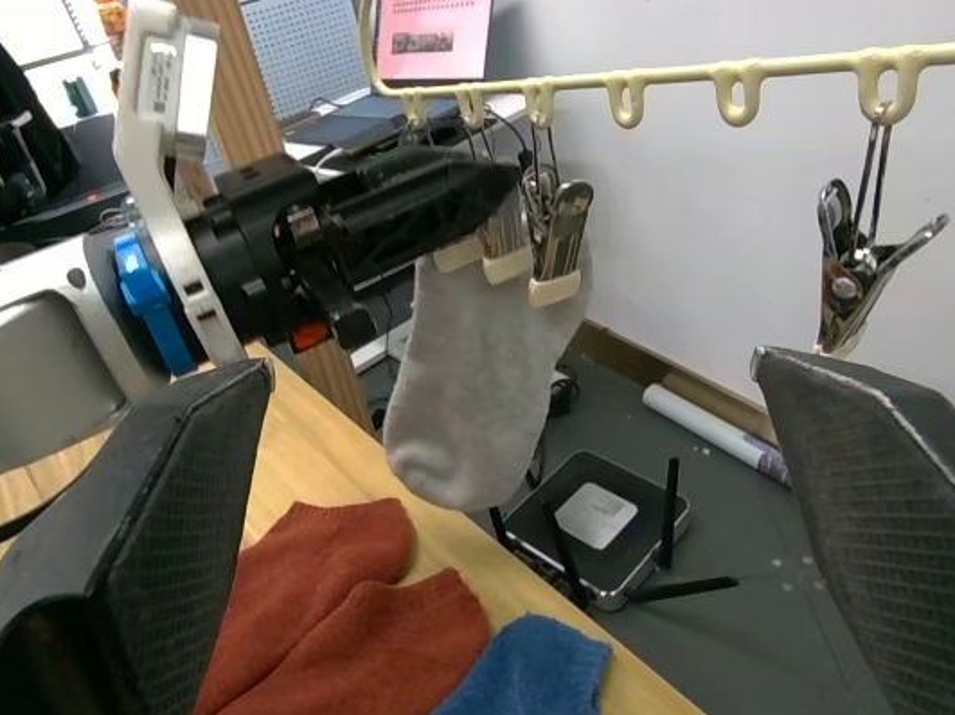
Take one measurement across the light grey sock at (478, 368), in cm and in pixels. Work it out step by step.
Real span ≈ 7.3 cm
Endpoints: (405, 354), (548, 382)
Span in the image = √((548 - 405)² + (382 - 354)²) = 146 px
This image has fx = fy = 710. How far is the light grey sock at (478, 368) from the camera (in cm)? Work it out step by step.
Depth = focal length · real span / span in the image = 710 · 7.3 / 146 = 35.5 cm
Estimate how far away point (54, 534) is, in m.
0.063
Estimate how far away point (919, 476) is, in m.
0.069
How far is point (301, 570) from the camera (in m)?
0.411
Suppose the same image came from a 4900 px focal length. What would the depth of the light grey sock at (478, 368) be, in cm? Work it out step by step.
Depth = focal length · real span / span in the image = 4900 · 7.3 / 146 = 245.0 cm
